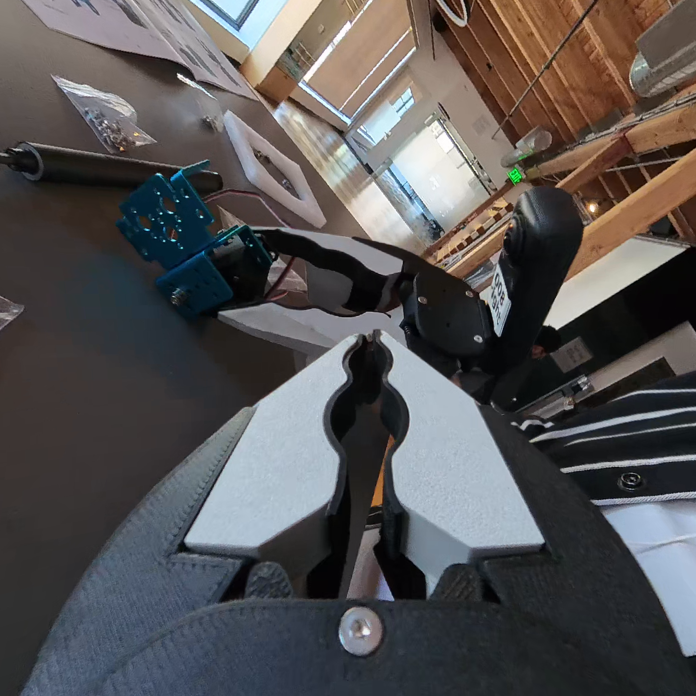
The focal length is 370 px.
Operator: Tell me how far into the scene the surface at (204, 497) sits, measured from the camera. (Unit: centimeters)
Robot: 7.4 cm
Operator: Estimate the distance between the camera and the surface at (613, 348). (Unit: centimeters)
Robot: 465.3 cm
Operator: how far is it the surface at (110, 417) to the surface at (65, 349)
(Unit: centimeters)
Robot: 3.3 cm
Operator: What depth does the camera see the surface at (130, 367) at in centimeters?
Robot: 17.4 cm
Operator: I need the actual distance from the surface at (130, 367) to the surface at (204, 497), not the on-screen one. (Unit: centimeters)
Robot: 12.3 cm
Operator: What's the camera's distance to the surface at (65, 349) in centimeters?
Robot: 15.8 cm
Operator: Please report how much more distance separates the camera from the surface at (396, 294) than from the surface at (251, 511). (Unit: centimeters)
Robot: 18.9 cm
